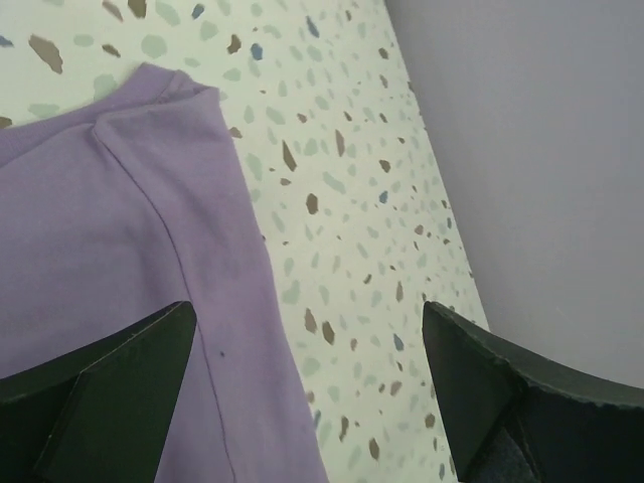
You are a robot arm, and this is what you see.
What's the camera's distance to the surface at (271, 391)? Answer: Roughly 0.283 metres from the viewpoint.
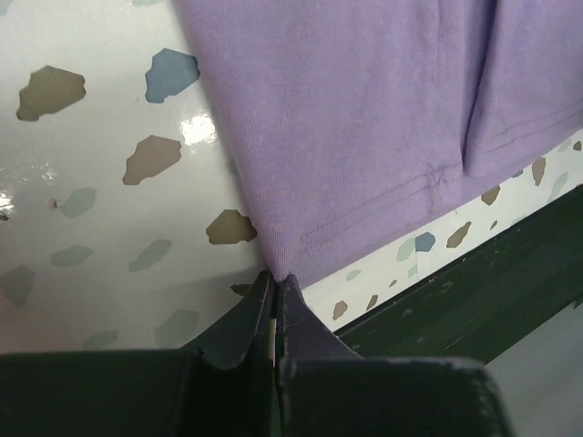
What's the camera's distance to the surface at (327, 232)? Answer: Roughly 0.152 metres from the viewpoint.
